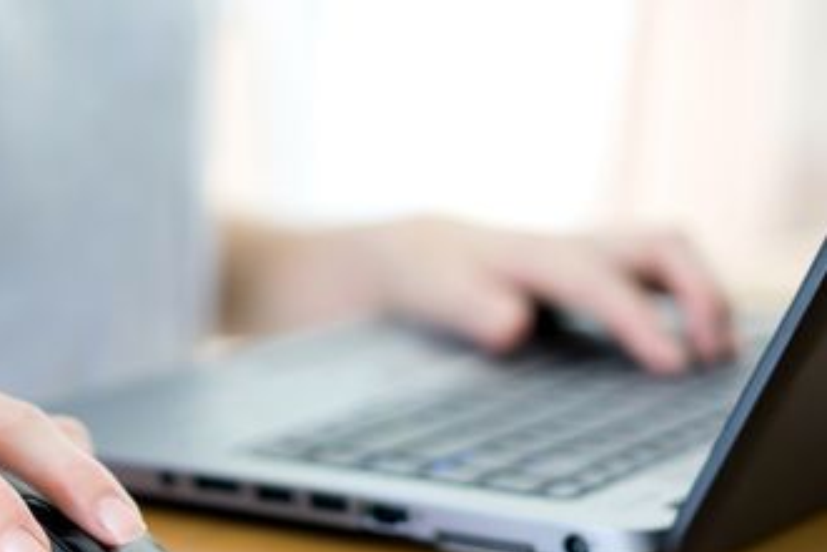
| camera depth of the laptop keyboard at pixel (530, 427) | 98.1 cm |
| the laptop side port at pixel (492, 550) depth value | 86.4 cm |
